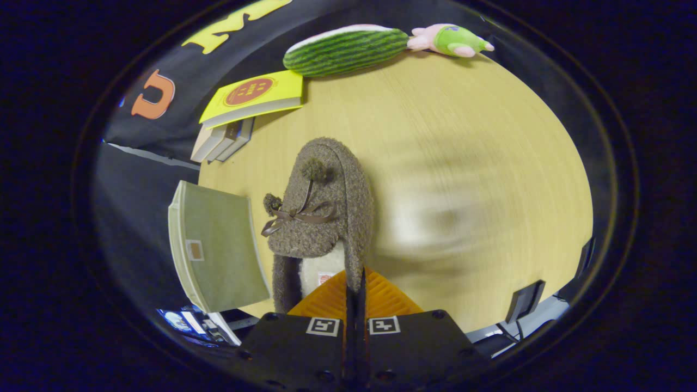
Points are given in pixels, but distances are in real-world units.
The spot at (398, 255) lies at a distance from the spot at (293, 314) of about 16.2 cm.
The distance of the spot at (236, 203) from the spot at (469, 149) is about 44.2 cm.
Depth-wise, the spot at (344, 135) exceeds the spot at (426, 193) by 7.0 cm.
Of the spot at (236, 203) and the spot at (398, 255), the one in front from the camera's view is the spot at (398, 255).
